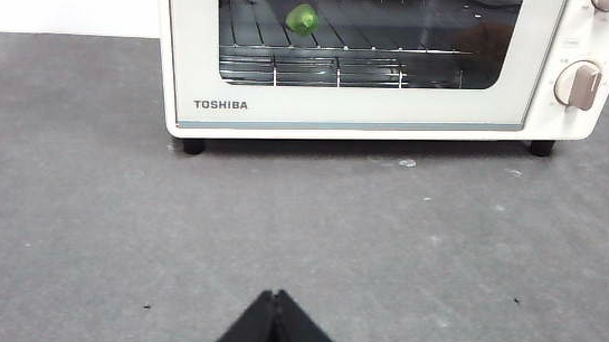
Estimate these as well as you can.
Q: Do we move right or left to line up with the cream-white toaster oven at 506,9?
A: right
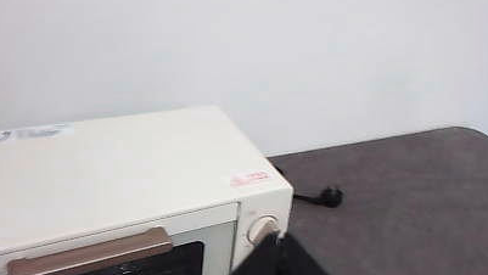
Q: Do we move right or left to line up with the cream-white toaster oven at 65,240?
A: left
